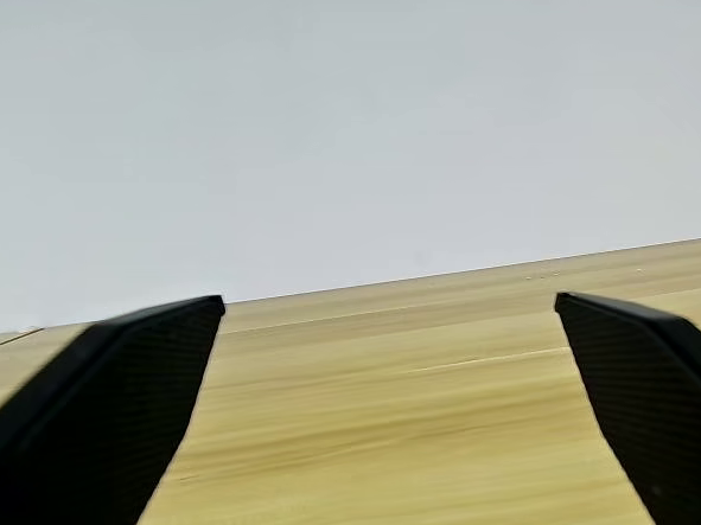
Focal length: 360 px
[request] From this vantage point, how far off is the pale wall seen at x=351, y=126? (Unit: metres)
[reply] It's roughly 0.575 metres from the lens.
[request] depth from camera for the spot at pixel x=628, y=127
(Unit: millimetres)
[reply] I'd estimate 610 millimetres.
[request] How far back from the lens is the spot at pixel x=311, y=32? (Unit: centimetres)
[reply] 54.5 centimetres from the camera.
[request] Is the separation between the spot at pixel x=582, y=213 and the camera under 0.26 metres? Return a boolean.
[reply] False
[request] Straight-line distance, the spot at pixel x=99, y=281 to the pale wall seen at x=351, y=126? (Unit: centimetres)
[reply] approx 48.0 centimetres
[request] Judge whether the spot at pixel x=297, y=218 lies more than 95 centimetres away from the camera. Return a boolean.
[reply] False
